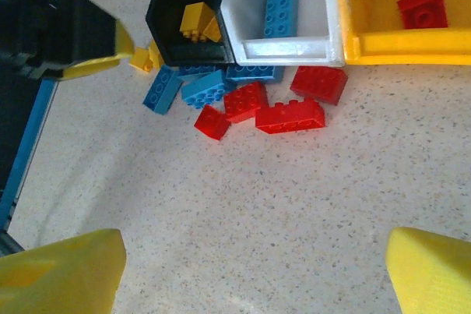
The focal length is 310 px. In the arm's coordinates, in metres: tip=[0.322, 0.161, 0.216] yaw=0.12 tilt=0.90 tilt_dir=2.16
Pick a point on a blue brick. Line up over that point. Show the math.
Blue brick: pixel (278, 11)
Spot straight below the gripper: (373, 233)
Offset right in the image ~ -0.067 m
Offset up in the image ~ 0.239 m
Image right, in the arm's axes = (cos(yaw), sin(yaw)) = (cos(0.12), sin(0.12)) = (0.993, 0.120)
Image up, in the arm's axes = (-sin(yaw), cos(yaw)) = (-0.120, 0.993)
Move = offset right * image right + offset up * image up = -0.067 * (0.993, 0.120) + 0.239 * (-0.120, 0.993) = (-0.095, 0.229) m
Goal = tip + move = (0.322, 0.161) + (-0.095, 0.229) = (0.227, 0.390) m
Length of the move = sqrt((-0.095)**2 + 0.229**2) = 0.248 m
Lined up to begin with (within 0.02 m)? 0.248 >= 0.02, so no
